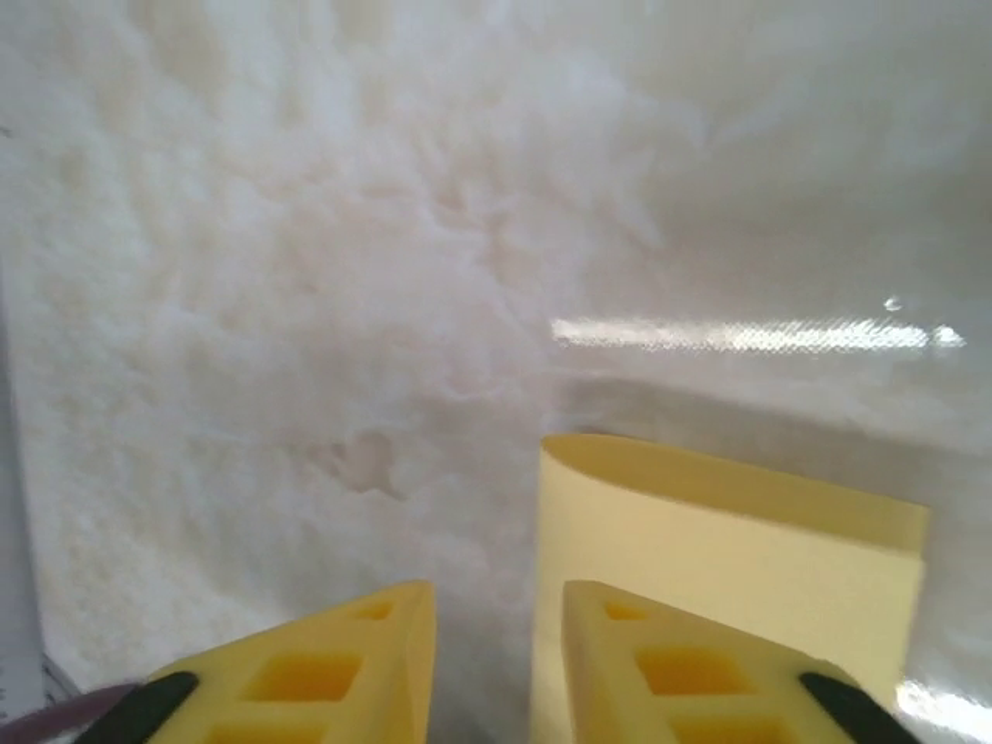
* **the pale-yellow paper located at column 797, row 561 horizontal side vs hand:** Right.
